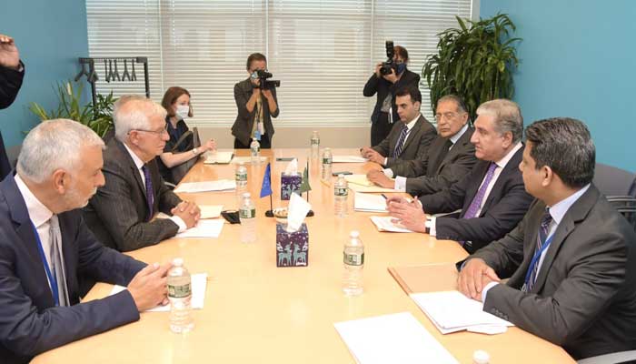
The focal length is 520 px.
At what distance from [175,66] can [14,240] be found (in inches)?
208

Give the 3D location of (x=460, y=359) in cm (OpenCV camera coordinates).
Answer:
(37, 46, 135)

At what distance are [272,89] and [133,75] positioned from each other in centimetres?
184

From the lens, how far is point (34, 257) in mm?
1561

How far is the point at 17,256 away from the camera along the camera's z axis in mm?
1493

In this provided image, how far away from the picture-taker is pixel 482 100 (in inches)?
213

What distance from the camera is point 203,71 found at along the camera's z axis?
648 centimetres

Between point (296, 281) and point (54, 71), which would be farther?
point (54, 71)

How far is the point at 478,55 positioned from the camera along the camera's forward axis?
529cm

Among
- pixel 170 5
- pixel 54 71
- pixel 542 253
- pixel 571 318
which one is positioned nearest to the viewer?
pixel 571 318

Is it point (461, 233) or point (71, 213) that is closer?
point (71, 213)

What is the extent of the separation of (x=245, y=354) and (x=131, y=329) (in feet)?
1.22

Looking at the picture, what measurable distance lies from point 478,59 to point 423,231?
10.9 feet

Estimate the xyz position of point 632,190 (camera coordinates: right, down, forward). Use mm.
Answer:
(1379, 38, 2258)

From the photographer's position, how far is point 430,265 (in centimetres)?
204

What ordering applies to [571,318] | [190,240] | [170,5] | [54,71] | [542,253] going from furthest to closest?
[170,5] > [54,71] > [190,240] > [542,253] > [571,318]

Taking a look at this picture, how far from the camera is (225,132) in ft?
21.6

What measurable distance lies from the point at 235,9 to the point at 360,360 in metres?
5.75

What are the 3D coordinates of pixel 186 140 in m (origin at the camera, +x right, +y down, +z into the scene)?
(-1.17, -0.37, 4.61)

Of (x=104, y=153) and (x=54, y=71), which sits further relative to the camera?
(x=54, y=71)

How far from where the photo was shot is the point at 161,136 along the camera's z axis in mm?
2613

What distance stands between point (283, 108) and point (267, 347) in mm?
5454

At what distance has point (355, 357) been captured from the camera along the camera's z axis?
4.42 ft
